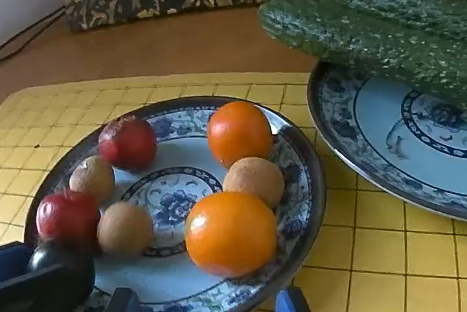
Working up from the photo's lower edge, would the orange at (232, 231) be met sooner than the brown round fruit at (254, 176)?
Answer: yes
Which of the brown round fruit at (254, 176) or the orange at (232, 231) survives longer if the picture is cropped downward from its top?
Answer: the orange
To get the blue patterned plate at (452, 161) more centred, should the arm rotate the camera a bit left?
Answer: no
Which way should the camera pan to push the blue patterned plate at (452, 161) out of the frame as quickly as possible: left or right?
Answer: left
